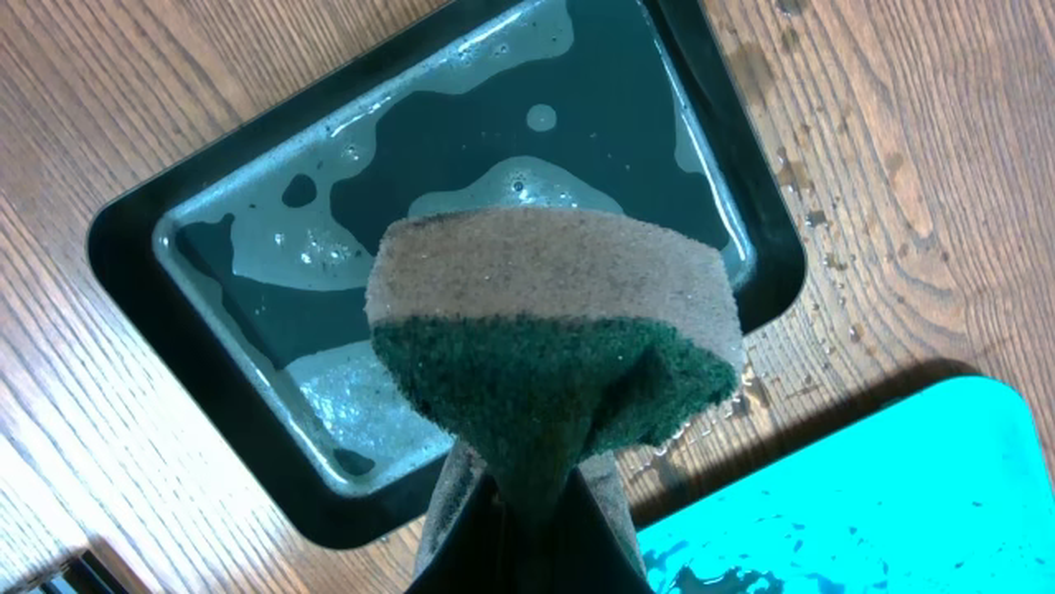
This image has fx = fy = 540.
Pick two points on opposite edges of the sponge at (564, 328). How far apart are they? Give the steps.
Real size: about 4.5 cm
Endpoints: (481, 209), (643, 442)
Apparent size = sqrt((643 - 481)^2 + (442 - 209)^2) = 284 px
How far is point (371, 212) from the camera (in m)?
0.255
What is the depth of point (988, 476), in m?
0.323
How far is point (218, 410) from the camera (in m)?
0.241
